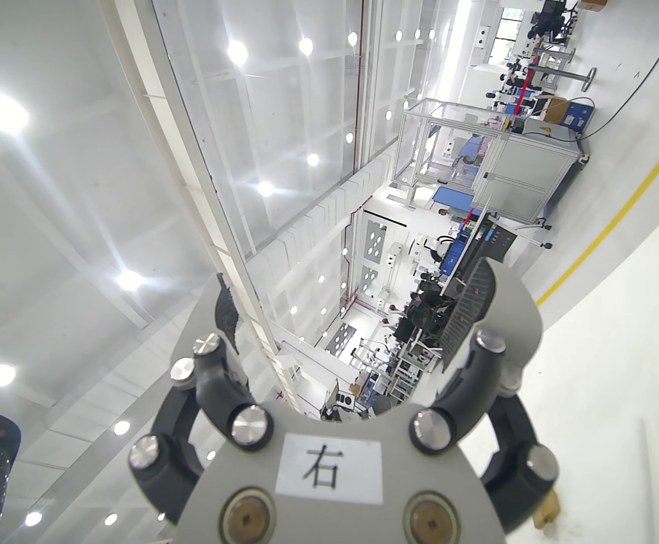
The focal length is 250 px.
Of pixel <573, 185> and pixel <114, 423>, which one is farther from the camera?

pixel <114, 423>

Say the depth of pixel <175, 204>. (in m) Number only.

3.02

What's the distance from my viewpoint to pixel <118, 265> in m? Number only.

2.70

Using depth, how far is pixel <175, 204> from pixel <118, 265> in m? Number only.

0.97

